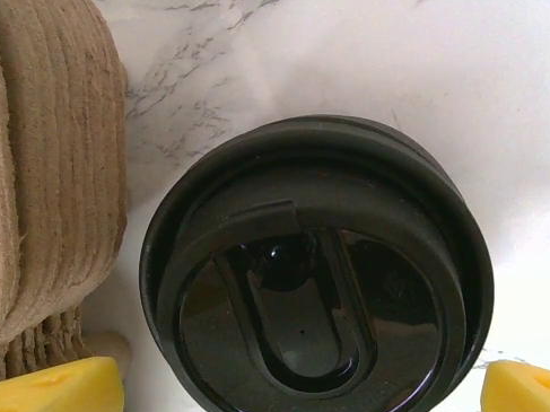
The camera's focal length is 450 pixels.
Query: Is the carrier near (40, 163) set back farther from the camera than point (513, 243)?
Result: No.
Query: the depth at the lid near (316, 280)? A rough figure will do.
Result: About 10cm.
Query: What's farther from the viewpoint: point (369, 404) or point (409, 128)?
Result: Point (409, 128).
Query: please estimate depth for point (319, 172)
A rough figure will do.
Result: About 11cm.
